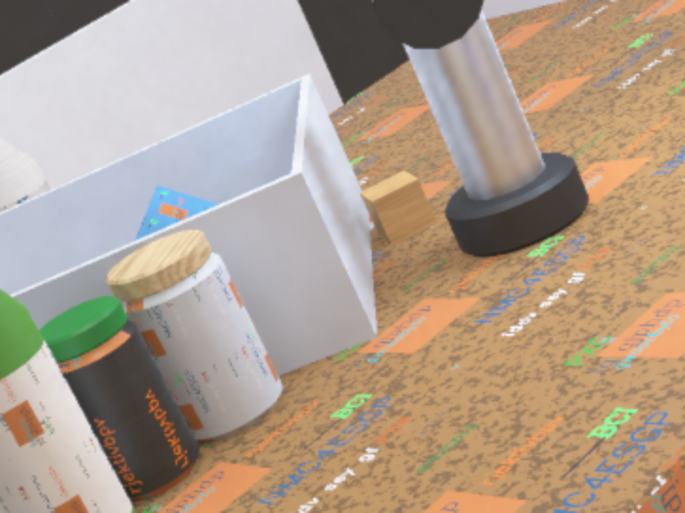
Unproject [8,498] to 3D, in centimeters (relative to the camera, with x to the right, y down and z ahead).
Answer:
(-18.2, 13.3, 80.5)

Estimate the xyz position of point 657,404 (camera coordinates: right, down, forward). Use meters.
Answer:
(0.150, 0.072, 0.745)

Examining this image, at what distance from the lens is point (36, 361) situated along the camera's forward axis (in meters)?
0.799

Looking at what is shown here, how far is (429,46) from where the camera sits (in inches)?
38.47

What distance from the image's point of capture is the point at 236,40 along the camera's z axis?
1.903 m

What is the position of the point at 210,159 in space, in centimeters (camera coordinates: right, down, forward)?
(-10.8, -8.0, 124.2)

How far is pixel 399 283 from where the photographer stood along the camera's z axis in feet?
3.461

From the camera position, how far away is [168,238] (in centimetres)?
94.0

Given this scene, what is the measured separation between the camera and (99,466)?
824 mm

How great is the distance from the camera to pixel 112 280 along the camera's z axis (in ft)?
2.974

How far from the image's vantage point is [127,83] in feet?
5.890

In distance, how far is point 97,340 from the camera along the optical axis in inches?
33.69
